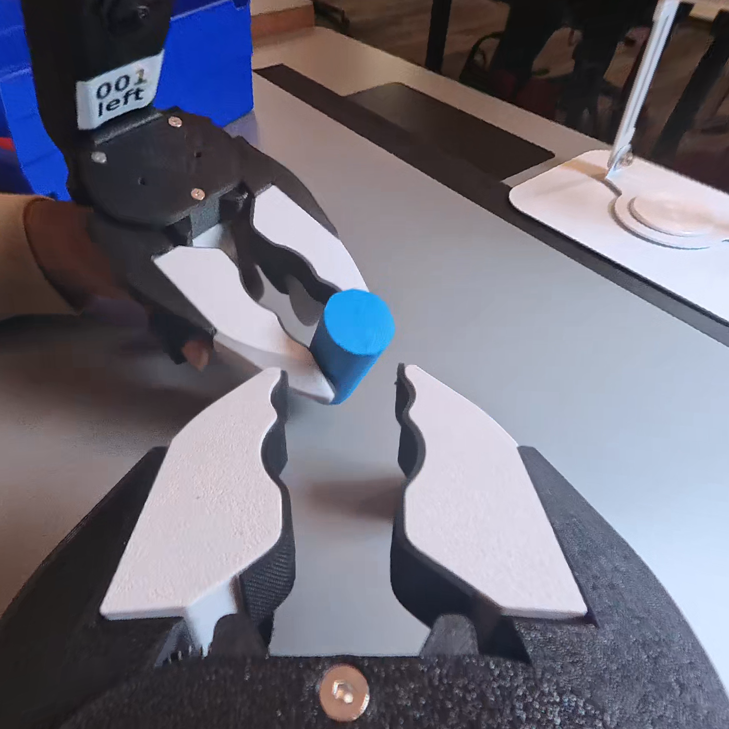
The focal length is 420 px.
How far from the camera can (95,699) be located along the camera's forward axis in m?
0.05

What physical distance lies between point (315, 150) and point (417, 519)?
1.494ft

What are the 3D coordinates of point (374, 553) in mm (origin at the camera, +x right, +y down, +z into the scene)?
(5, 90, 192)

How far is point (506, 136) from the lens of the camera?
1.591 feet

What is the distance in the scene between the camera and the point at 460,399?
110 mm

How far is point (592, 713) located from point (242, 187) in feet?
0.72

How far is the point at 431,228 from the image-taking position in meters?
0.37

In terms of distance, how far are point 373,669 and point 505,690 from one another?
0.051 feet

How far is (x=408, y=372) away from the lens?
4.82 inches

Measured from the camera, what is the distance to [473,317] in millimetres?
298

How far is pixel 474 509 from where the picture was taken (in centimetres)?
7.7

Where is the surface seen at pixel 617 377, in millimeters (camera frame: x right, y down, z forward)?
(156, 10, 268)

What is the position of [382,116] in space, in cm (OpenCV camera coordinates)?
(1.9, -28.3, 51.4)

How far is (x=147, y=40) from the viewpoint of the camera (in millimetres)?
160

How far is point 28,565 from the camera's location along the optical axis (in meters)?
0.18

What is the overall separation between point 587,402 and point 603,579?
0.694 feet
